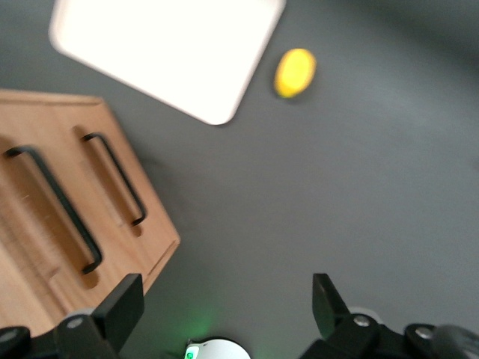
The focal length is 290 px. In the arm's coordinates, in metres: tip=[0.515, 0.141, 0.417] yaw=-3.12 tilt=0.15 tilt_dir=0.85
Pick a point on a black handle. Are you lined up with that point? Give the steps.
Black handle: at (19, 149)
Where the gripper would land: (261, 155)
Gap right in the image ≈ -0.277 m
Gap up in the image ≈ 0.047 m
Image right, in the arm's axes = (cos(yaw), sin(yaw)) = (cos(-3.12), sin(-3.12)) = (-1.000, -0.022)
Image up, in the arm's axes = (-sin(yaw), cos(yaw)) = (0.022, -1.000)
Move = gap right * image right + gap up * image up = -0.277 * (-1.000, -0.022) + 0.047 * (0.022, -1.000) = (0.278, -0.041) m
Target = tip + move = (0.515, 0.141) + (0.278, -0.041) = (0.793, 0.100) m
Length of the move = sqrt(0.278^2 + (-0.041)^2) = 0.281 m
Lined up (within 0.02 m)? 0.281 >= 0.02, so no
